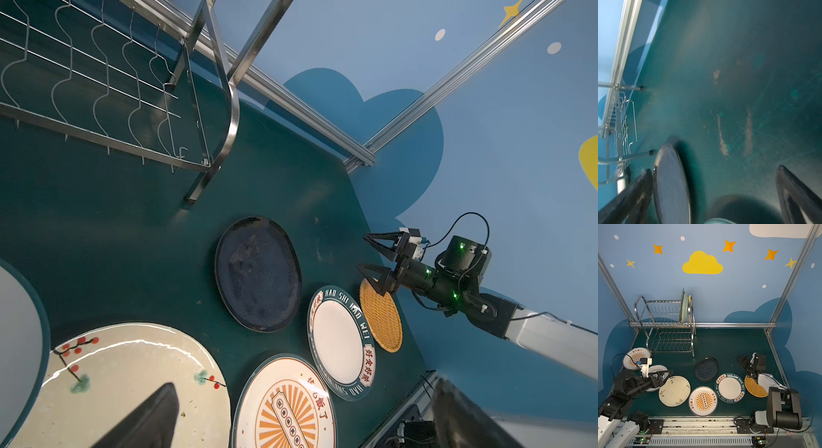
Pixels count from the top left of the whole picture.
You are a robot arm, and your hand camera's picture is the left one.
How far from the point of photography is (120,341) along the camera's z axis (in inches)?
9.27

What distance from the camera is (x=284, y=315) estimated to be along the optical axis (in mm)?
391

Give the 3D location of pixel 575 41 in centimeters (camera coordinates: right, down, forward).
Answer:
(67.5, -41.5, 63.8)

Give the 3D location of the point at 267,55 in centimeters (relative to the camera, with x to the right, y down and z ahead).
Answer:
(-6.7, -34.4, 58.8)

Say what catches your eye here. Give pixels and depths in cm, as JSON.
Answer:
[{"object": "cream floral plate", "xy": [126, 387], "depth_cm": 22.8}]

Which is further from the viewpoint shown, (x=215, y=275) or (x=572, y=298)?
(x=572, y=298)

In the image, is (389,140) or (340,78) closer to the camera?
(340,78)

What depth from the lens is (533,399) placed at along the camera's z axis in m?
0.569

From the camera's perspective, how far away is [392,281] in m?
0.487

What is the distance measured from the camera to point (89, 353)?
8.56 inches

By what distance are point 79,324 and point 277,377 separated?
232 mm

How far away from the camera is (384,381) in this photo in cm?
52.2

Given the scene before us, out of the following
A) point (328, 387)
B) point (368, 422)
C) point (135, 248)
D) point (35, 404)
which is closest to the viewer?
point (35, 404)

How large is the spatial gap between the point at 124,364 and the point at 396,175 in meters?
0.878

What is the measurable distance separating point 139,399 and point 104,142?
0.241 meters

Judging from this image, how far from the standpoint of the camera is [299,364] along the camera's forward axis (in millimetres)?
364

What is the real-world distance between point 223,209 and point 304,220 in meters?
0.213

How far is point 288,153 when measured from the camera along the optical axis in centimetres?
67.0
